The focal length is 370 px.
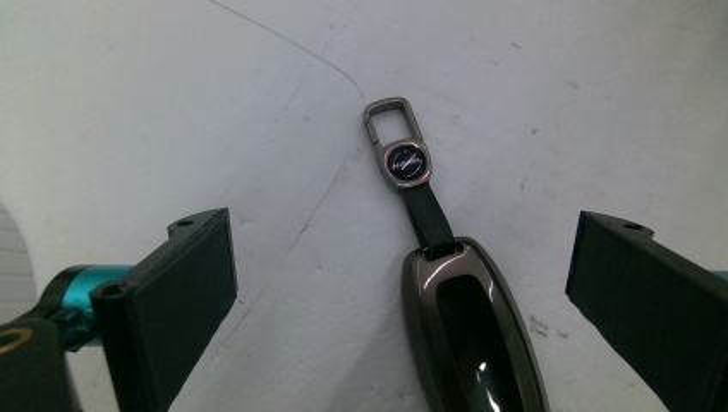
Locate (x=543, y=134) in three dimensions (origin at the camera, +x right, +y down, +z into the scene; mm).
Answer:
(79, -32, 165)

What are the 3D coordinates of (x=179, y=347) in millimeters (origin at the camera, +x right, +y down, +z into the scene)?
(-35, 27, 71)

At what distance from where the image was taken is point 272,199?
0.155m

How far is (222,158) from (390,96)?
0.079 m

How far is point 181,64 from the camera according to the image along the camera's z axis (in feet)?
0.559

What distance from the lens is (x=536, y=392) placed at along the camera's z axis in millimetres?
124

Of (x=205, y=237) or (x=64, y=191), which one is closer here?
(x=205, y=237)

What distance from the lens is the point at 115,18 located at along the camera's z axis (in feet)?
0.578

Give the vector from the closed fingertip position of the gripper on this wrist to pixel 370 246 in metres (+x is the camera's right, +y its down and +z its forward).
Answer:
(-0.007, 0.009, 0.037)

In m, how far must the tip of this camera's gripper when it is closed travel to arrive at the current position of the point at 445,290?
0.033

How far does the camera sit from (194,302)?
0.077 m

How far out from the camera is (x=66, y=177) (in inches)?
6.14

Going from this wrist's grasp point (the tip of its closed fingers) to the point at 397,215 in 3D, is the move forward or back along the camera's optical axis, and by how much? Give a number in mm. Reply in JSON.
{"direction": "forward", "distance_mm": 41}

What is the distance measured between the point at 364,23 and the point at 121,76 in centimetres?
11.5

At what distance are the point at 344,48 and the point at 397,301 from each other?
0.382 ft

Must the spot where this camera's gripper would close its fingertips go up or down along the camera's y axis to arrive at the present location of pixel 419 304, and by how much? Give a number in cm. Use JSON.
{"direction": "down", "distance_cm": 2.7}

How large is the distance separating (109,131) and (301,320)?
11.7cm

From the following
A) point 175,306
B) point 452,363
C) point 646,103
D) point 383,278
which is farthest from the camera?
point 646,103

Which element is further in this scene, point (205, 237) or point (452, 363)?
point (452, 363)

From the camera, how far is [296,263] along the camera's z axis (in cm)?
14.9

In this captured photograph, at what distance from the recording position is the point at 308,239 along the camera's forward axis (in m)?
0.151

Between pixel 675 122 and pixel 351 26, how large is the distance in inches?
6.11

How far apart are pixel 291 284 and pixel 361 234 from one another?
1.34 inches

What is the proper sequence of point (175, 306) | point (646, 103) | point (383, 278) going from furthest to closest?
1. point (646, 103)
2. point (383, 278)
3. point (175, 306)

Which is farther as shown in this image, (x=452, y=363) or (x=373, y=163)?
(x=373, y=163)

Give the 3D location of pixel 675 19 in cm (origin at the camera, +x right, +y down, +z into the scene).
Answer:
(15.3, -9.1, 18.2)

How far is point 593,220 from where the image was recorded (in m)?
0.086
